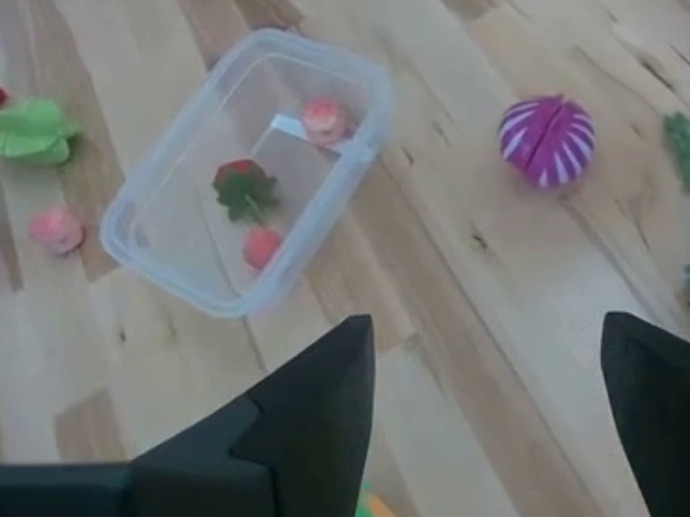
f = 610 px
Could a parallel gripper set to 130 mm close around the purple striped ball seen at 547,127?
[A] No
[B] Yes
B
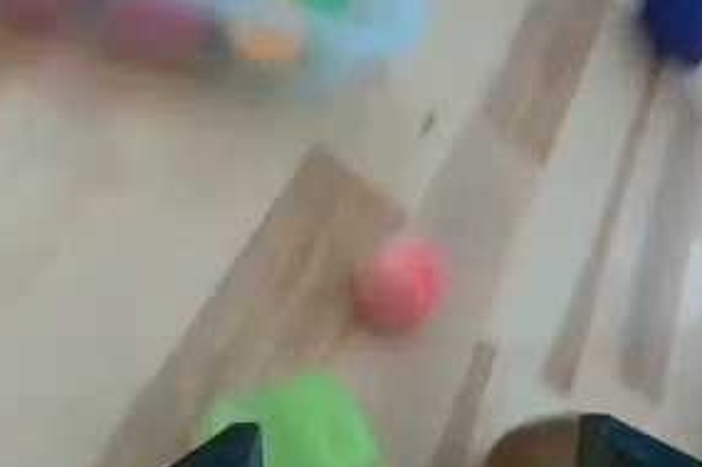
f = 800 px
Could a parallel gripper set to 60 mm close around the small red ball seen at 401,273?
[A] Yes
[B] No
A
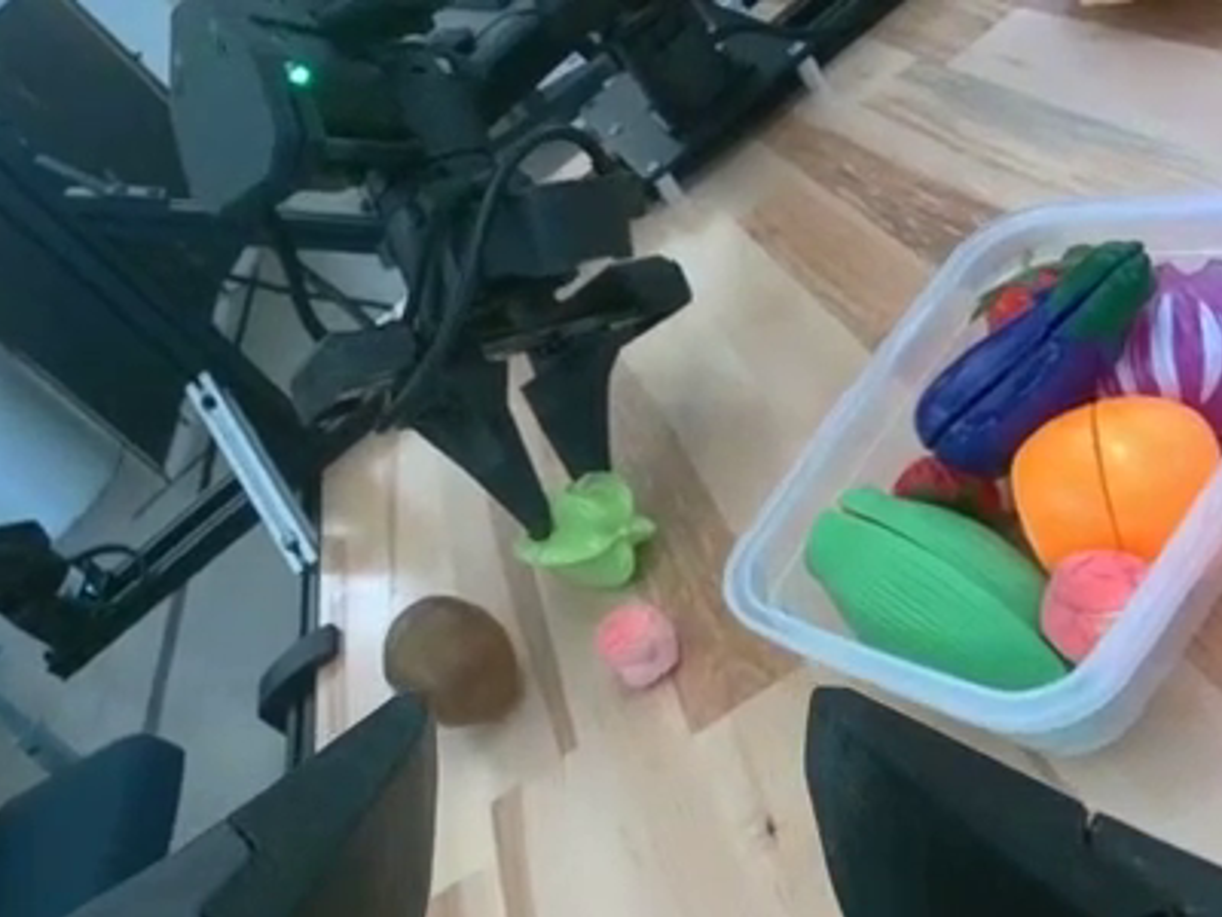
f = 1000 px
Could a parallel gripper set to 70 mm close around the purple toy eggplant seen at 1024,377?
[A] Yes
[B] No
A
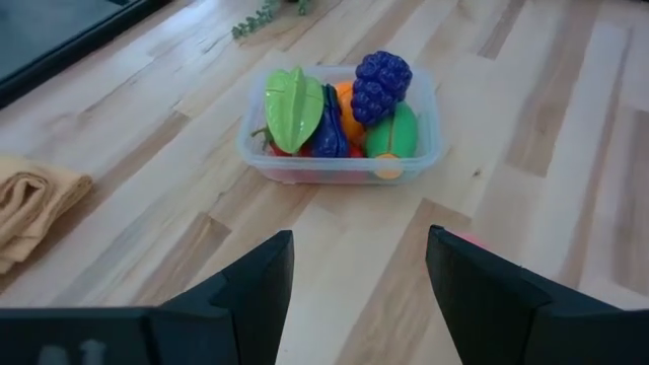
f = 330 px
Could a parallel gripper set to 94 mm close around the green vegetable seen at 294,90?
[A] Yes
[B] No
A
